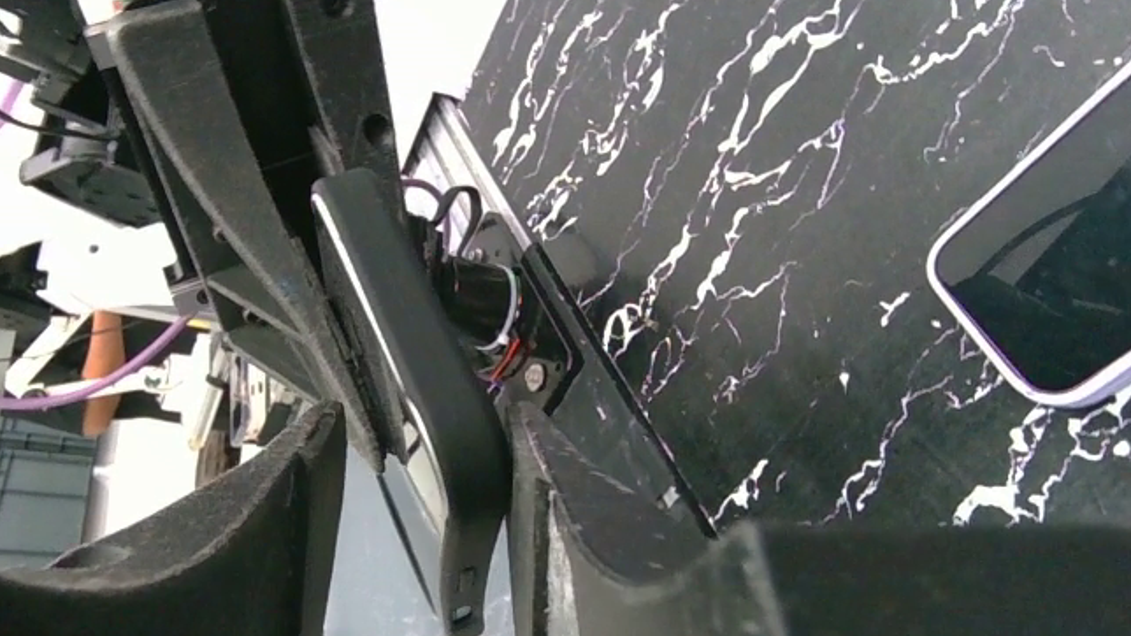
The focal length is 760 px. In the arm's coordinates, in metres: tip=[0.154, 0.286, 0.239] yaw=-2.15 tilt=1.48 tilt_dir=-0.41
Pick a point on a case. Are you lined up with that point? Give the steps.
Case: at (462, 424)
Spot straight below the gripper: (421, 415)
Error right in the picture ~ 0.010 m
Error up in the picture ~ -0.005 m
Picture right, in the arm's axes = (cos(yaw), sin(yaw)) = (cos(-2.15), sin(-2.15)) = (-0.547, -0.837)
Picture up, in the arm's axes = (-sin(yaw), cos(yaw)) = (0.837, -0.547)
Move = error right * picture right + error up * picture up = 0.010 * (-0.547, -0.837) + (-0.005) * (0.837, -0.547) = (-0.010, -0.006) m
New position = tip + move = (0.154, 0.286) + (-0.010, -0.006) = (0.144, 0.280) m
Length of the move = sqrt((-0.010)**2 + (-0.006)**2) = 0.012 m
Lined up (within 0.02 m)? 0.012 < 0.02, so yes
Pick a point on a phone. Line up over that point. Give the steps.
Phone: at (1094, 239)
Spot straight below the gripper: (421, 415)
Error right in the picture ~ 0.049 m
Error up in the picture ~ 0.079 m
Picture right, in the arm's axes = (cos(yaw), sin(yaw)) = (cos(-2.15), sin(-2.15)) = (-0.547, -0.837)
Picture up, in the arm's axes = (-sin(yaw), cos(yaw)) = (0.837, -0.547)
Move = error right * picture right + error up * picture up = 0.049 * (-0.547, -0.837) + 0.079 * (0.837, -0.547) = (0.039, -0.084) m
New position = tip + move = (0.154, 0.286) + (0.039, -0.084) = (0.193, 0.202) m
Length of the move = sqrt(0.039**2 + (-0.084)**2) = 0.093 m
Lined up to begin with (within 0.02 m)? 0.093 >= 0.02, so no
